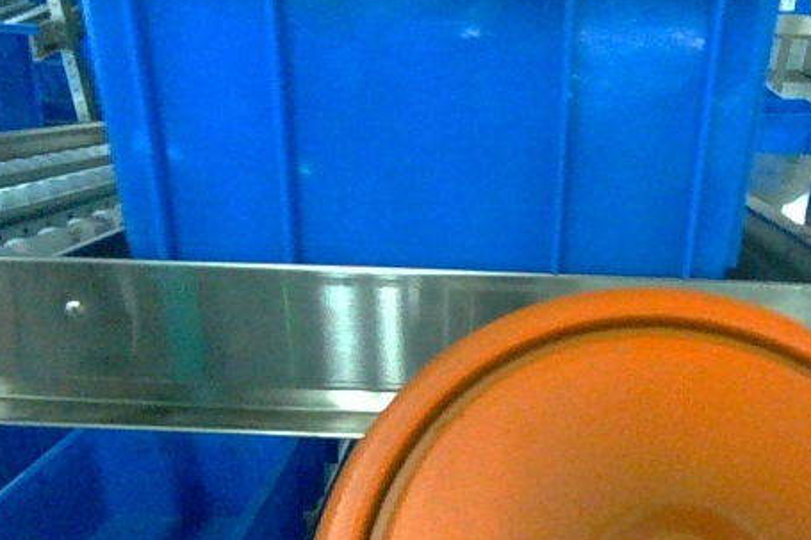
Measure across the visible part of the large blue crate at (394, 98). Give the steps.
True span ≈ 33.1 cm
Opposite edges: (100, 98), (761, 98)
Span in the image = 761 - 100 = 661 px
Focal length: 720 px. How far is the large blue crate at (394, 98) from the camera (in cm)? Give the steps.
Depth = focal length * true span / span in the image = 720 * 33.1 / 661 = 36.1 cm
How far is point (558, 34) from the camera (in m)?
0.332
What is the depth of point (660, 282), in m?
0.378
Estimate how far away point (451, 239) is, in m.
0.373
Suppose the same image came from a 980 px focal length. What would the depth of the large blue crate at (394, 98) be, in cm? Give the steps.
Depth = focal length * true span / span in the image = 980 * 33.1 / 661 = 49.1 cm
